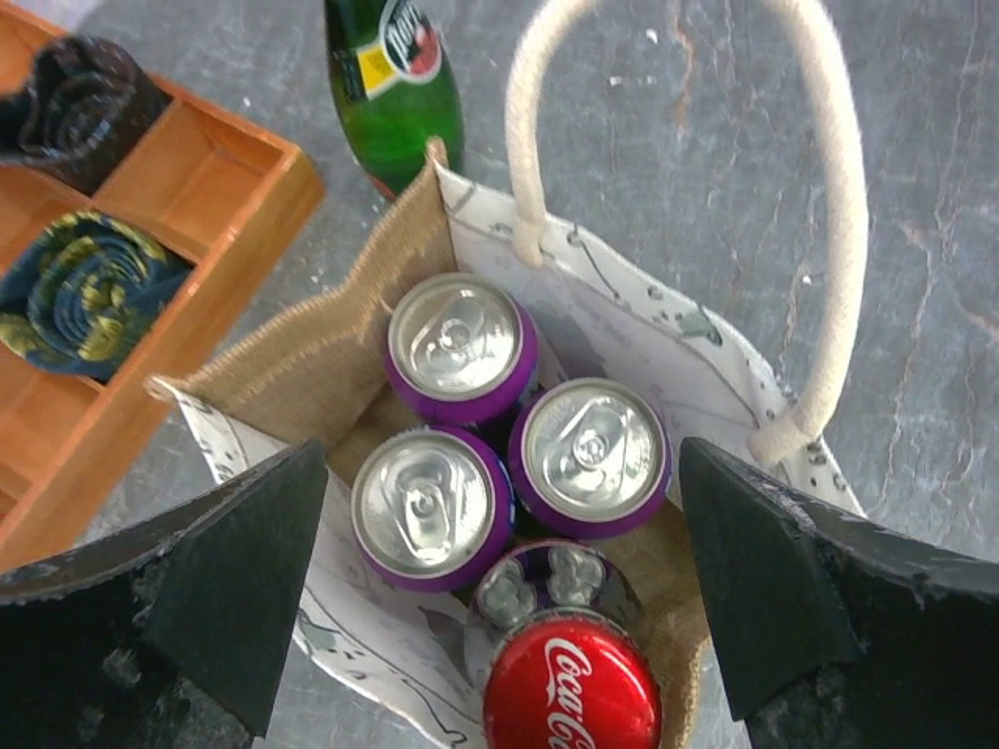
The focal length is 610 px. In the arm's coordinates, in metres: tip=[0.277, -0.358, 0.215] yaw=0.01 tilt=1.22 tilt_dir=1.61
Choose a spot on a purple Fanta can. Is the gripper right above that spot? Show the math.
Purple Fanta can: pixel (431, 498)
Going straight down, the gripper lands at: (520, 500)
Error right in the image ≈ -0.033 m
Error up in the image ≈ 0.000 m
Image right, in the arm's axes = (cos(yaw), sin(yaw)) = (cos(0.01), sin(0.01)) = (1.000, 0.010)
Image up, in the arm's axes = (-sin(yaw), cos(yaw)) = (-0.010, 1.000)
Move = error right * image right + error up * image up = -0.033 * (1.000, 0.010) + 0.000 * (-0.010, 1.000) = (-0.033, 0.000) m
Target = tip + move = (0.277, -0.358) + (-0.033, 0.000) = (0.244, -0.358) m
Distance to move = sqrt((-0.033)^2 + 0.000^2) = 0.033 m
Lined up (within 0.02 m)? 0.033 >= 0.02, so no
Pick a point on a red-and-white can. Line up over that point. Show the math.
Red-and-white can: pixel (564, 678)
Going straight down, the gripper lands at: (520, 500)
Error right in the image ≈ 0.014 m
Error up in the image ≈ -0.044 m
Image right, in the arm's axes = (cos(yaw), sin(yaw)) = (cos(0.01), sin(0.01)) = (1.000, 0.010)
Image up, in the arm's axes = (-sin(yaw), cos(yaw)) = (-0.010, 1.000)
Move = error right * image right + error up * image up = 0.014 * (1.000, 0.010) + (-0.044) * (-0.010, 1.000) = (0.014, -0.044) m
Target = tip + move = (0.277, -0.358) + (0.014, -0.044) = (0.291, -0.402) m
Distance to move = sqrt(0.014^2 + (-0.044)^2) = 0.046 m
Lined up to begin with (within 0.02 m)? 0.046 >= 0.02, so no
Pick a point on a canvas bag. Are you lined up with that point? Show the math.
Canvas bag: pixel (306, 378)
Going straight down, the gripper lands at: (520, 500)
Error right in the image ≈ -0.084 m
Error up in the image ≈ 0.048 m
Image right, in the arm's axes = (cos(yaw), sin(yaw)) = (cos(0.01), sin(0.01)) = (1.000, 0.010)
Image up, in the arm's axes = (-sin(yaw), cos(yaw)) = (-0.010, 1.000)
Move = error right * image right + error up * image up = -0.084 * (1.000, 0.010) + 0.048 * (-0.010, 1.000) = (-0.084, 0.047) m
Target = tip + move = (0.277, -0.358) + (-0.084, 0.047) = (0.193, -0.311) m
Distance to move = sqrt((-0.084)^2 + 0.047^2) = 0.096 m
Lined up (within 0.02 m)? 0.096 >= 0.02, so no
